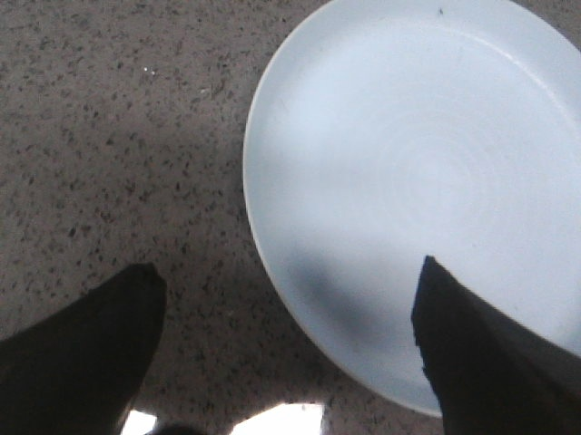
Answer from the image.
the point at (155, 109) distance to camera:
0.195 m
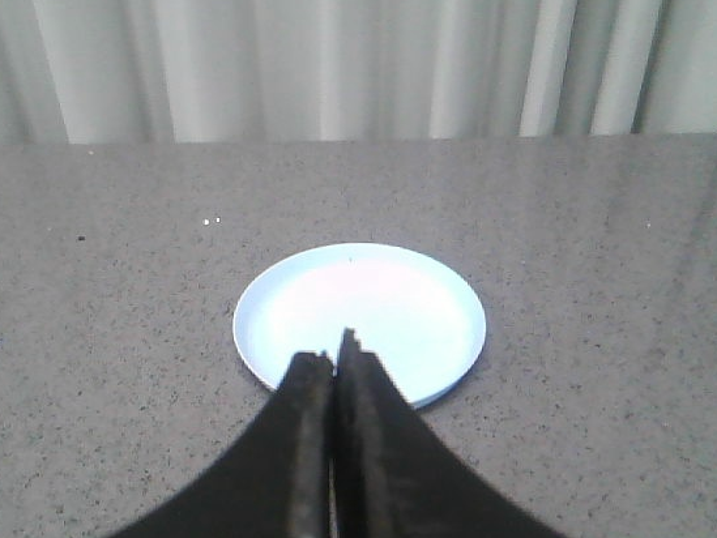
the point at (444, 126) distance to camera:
0.760 m
